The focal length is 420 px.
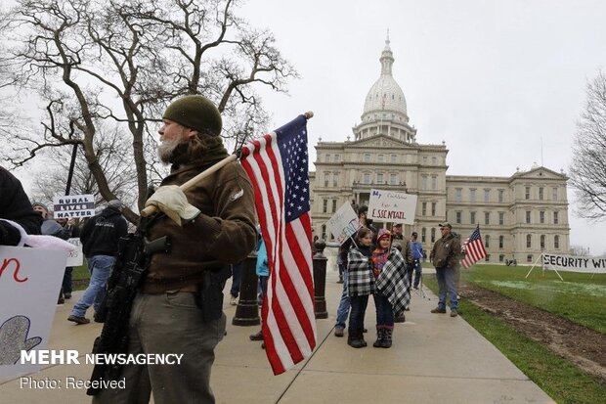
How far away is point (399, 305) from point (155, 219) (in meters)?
4.70

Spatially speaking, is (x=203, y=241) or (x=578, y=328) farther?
(x=578, y=328)

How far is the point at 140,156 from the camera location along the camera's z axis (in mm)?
17625

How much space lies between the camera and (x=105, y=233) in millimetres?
7320

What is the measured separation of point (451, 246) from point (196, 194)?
8.32 meters

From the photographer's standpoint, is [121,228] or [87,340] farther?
[121,228]

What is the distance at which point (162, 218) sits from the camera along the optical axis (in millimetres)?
2244

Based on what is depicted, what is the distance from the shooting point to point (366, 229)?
6.41m

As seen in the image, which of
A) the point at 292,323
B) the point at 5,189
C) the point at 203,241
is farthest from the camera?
the point at 292,323

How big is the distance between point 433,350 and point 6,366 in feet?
17.2

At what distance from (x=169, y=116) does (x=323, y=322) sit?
635 cm

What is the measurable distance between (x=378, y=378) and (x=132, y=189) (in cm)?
4416

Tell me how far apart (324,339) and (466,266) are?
1139 cm

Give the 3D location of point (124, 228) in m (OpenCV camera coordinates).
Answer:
(-3.16, 0.47, 7.43)

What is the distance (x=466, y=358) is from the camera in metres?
5.45

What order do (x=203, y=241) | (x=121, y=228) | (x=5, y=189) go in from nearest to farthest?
(x=203, y=241)
(x=5, y=189)
(x=121, y=228)

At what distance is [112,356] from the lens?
2.16m

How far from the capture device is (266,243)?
283 cm

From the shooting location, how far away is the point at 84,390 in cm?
395

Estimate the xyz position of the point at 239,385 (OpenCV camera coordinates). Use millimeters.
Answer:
(-618, 1802, 4121)

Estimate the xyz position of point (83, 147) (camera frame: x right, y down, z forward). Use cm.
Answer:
(-937, -234, 1794)

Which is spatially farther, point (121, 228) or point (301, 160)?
point (121, 228)

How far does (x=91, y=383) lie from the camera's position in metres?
2.17
